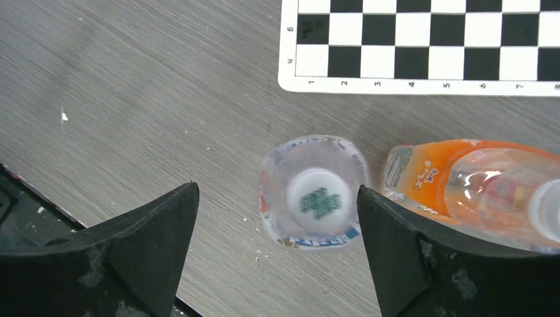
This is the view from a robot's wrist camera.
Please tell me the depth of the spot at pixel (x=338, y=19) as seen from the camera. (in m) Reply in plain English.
The z-distance from the camera to the spot at pixel (x=338, y=19) is 0.326 m.
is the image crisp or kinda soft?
It's a bit soft and low-res, though the main shapes are still easy to make out.
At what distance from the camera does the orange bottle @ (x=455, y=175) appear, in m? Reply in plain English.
The orange bottle @ (x=455, y=175) sits 0.172 m from the camera.
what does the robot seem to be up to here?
It looks like the gripper is lining up over a clear container with a white top, probably to grasp it.
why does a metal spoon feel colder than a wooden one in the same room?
Metal conducts heat away from your hand faster, so it feels colder even at the same temperature.
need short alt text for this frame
Wrist-camera view of two black gripper fingers above a grey wood-look surface, with two clear containers and a black-and-white checkered board.
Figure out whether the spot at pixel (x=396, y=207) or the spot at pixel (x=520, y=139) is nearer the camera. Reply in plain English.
Between the spot at pixel (x=520, y=139) and the spot at pixel (x=396, y=207), the one that comes first in depth is the spot at pixel (x=396, y=207).
